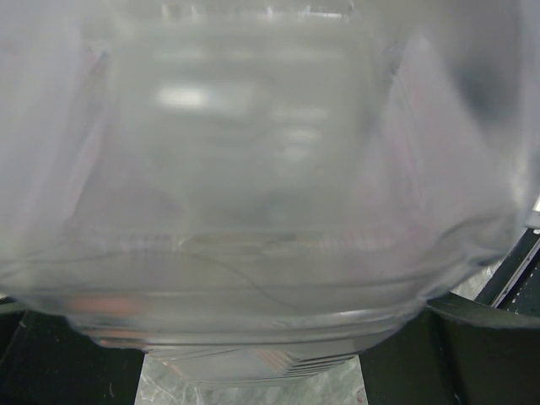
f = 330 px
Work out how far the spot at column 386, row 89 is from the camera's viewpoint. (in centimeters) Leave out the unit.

27.2

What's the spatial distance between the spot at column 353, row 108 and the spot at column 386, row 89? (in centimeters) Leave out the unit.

3.5

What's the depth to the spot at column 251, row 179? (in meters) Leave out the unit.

0.248

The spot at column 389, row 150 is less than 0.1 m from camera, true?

no

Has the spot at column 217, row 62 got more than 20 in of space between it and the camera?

no

